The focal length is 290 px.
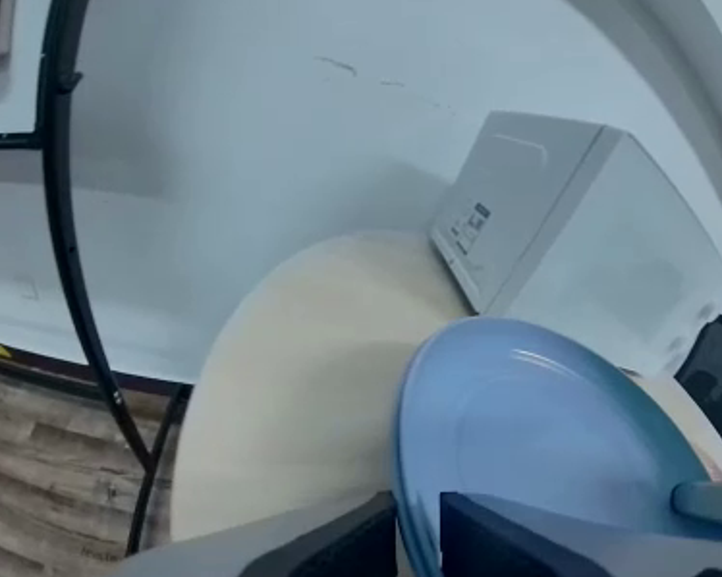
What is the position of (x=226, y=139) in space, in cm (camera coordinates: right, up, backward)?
(-26.2, 29.2, -54.7)

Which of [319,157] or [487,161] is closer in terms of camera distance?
[487,161]

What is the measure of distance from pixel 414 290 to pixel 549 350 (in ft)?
0.663

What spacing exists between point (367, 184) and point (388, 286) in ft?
1.091

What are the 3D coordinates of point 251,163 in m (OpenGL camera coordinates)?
(-0.217, 0.250, -0.573)

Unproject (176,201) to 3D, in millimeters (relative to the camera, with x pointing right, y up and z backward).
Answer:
(-392, 194, -596)

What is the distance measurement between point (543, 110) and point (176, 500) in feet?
2.583

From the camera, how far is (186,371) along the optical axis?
2.669 feet

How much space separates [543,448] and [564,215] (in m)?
0.208

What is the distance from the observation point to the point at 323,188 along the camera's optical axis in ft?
1.982

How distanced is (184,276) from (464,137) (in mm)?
688

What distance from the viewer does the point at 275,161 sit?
574 mm

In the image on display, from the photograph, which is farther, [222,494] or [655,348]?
[655,348]

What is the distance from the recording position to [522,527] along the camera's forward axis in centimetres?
5.5

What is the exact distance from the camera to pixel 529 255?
10.26 inches

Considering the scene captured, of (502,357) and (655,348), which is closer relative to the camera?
(502,357)

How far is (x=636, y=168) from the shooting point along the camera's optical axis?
7.51 inches

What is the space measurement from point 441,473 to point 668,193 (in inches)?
13.52

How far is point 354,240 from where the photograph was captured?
44.2 cm

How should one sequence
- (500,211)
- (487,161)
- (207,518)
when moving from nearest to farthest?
(207,518) < (500,211) < (487,161)

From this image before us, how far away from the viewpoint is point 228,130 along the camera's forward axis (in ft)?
1.766

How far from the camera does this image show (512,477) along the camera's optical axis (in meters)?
0.115

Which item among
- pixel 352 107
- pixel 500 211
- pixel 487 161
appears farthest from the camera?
pixel 352 107
